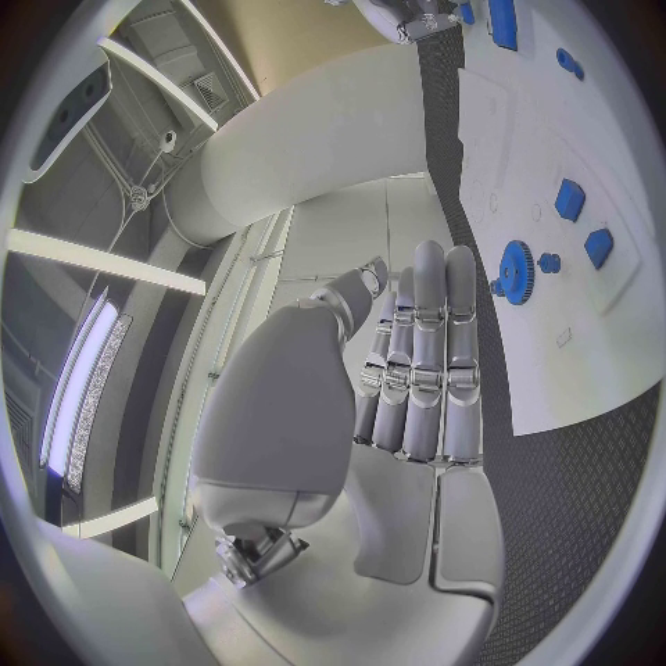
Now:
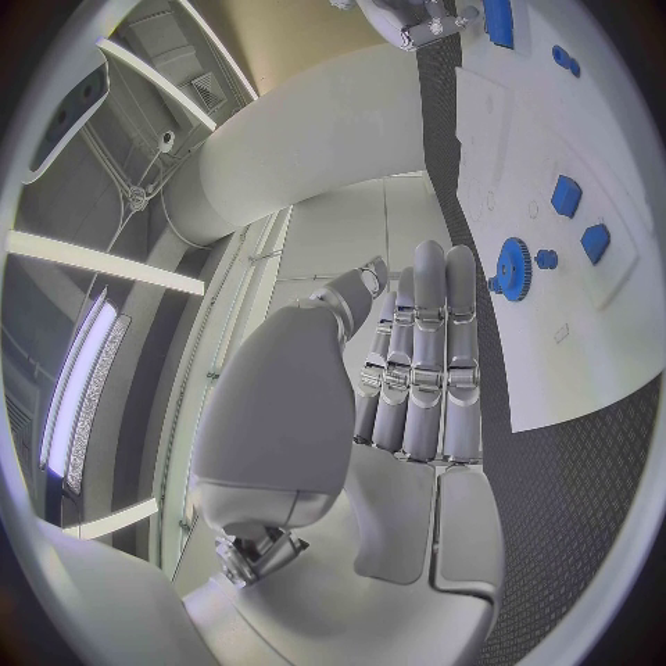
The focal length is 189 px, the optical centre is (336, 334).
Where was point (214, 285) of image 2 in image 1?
[215, 285]
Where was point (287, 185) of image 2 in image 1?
[289, 185]
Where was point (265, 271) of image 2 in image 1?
[267, 271]
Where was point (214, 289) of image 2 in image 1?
[215, 289]
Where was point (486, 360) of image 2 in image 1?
[487, 362]
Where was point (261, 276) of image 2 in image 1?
[262, 277]
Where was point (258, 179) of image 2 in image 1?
[260, 180]
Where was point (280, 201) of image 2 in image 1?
[282, 202]
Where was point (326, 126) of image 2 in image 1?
[328, 127]
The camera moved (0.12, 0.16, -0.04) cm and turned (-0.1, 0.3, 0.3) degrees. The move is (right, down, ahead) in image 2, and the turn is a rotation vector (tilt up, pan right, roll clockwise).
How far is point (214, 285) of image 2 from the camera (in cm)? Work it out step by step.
Same point in image 1: (215, 285)
Lens distortion: too large to triangulate
Estimated depth ~ 151.7 cm
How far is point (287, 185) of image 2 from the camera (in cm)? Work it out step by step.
Same point in image 1: (289, 185)
Lens distortion: too large to triangulate
Estimated depth ~ 114.3 cm
